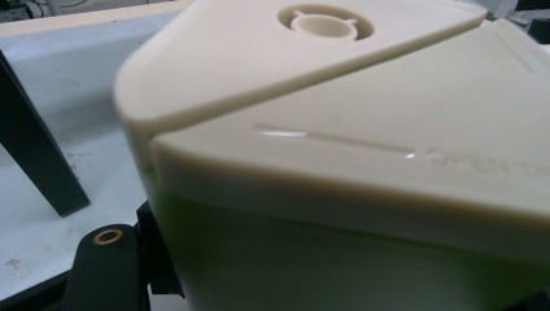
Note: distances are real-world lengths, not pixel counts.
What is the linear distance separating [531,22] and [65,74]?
444mm

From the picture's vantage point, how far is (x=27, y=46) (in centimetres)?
26.8

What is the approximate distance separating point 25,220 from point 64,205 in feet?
0.077

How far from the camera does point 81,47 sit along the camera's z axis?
0.277 meters

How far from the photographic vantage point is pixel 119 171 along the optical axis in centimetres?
17.8

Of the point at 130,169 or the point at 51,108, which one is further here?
the point at 51,108

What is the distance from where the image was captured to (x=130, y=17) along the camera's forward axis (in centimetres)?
33.7

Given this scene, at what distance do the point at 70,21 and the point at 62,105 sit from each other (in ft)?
0.563

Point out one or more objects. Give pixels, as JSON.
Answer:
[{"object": "container", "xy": [362, 149]}]

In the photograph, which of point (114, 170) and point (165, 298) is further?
point (114, 170)

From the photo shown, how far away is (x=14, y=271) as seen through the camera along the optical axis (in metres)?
0.132

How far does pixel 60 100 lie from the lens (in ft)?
0.717

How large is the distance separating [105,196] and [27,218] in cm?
3.8

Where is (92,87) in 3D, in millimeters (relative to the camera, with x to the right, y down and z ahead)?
(-153, -57, 234)

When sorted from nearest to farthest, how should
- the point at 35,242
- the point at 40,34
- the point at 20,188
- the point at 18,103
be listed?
1. the point at 18,103
2. the point at 35,242
3. the point at 20,188
4. the point at 40,34

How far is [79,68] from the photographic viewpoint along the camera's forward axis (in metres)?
0.251

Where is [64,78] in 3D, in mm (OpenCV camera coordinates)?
(-180, -66, 239)

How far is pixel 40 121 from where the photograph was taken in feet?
0.396
